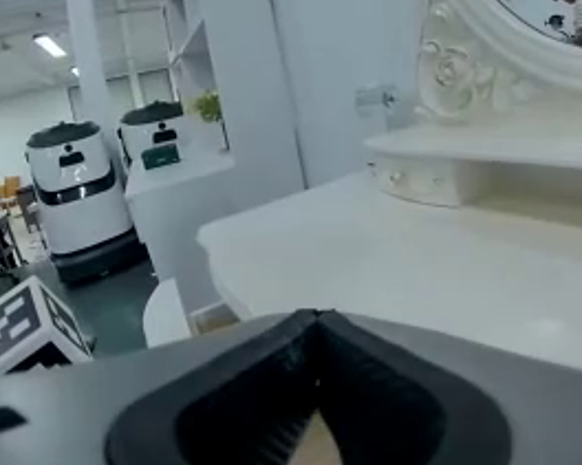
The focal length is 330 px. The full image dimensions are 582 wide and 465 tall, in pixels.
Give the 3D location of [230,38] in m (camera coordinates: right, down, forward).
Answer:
(-0.210, -0.622, 0.952)

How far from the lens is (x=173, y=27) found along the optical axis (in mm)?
1441

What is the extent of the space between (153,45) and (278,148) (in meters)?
3.535

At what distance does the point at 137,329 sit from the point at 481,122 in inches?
70.70

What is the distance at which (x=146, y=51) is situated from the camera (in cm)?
353.7

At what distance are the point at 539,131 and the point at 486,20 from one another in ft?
0.565

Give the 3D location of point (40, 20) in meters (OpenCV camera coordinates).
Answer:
(-3.106, -2.332, 2.956)

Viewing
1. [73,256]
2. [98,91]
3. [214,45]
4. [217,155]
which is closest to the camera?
[214,45]

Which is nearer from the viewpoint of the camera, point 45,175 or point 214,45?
point 214,45

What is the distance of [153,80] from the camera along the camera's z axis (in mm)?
3683

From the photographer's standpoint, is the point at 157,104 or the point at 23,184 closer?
the point at 157,104

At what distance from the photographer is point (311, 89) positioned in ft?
3.066

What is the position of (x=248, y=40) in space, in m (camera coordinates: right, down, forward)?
(-0.154, -0.629, 0.977)

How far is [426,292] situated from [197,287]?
98.2 cm

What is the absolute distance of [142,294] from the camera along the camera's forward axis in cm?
201.0

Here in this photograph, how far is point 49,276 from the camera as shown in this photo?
2478 mm

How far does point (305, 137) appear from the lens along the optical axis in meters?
1.099

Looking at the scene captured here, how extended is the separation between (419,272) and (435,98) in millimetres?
335

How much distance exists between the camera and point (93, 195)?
7.039 feet

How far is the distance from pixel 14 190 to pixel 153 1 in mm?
3098

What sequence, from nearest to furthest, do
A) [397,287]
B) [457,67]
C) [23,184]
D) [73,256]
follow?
1. [397,287]
2. [457,67]
3. [73,256]
4. [23,184]

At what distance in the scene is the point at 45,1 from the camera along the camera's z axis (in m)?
2.364

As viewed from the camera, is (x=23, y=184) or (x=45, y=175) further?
(x=23, y=184)
